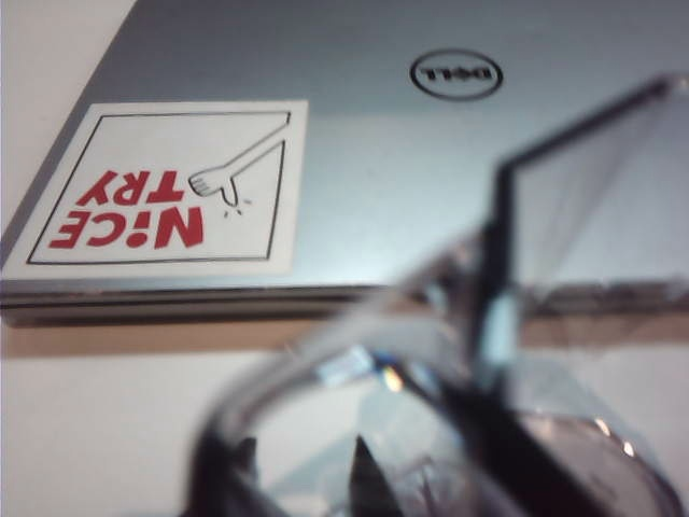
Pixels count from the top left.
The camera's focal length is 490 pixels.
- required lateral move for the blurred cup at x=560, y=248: Right
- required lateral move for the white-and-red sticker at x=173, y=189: Left
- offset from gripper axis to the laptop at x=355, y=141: 9 millimetres right and 28 millimetres up
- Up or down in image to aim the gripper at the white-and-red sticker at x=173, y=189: Up
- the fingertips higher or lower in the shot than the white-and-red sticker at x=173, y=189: Lower
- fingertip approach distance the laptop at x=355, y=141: 122 millimetres
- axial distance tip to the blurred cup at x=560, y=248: 73 millimetres
